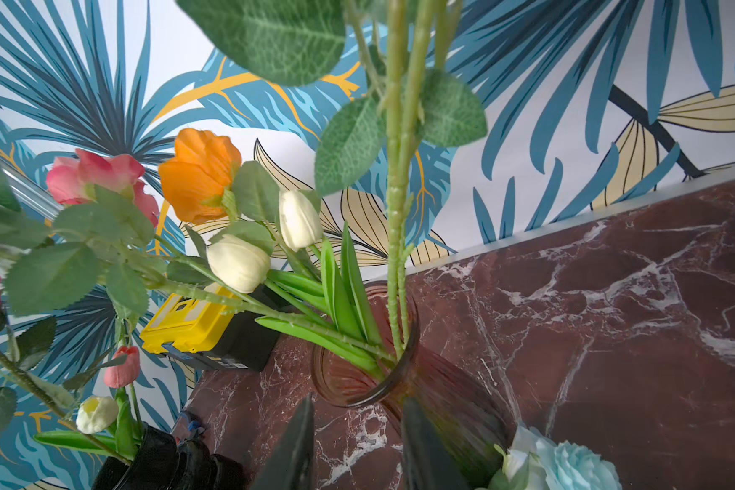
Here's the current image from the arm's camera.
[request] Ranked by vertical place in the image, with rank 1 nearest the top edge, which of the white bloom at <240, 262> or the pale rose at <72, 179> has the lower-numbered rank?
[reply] the pale rose
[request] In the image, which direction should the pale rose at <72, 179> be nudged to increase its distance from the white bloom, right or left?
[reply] left
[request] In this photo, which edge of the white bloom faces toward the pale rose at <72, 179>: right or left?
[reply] left
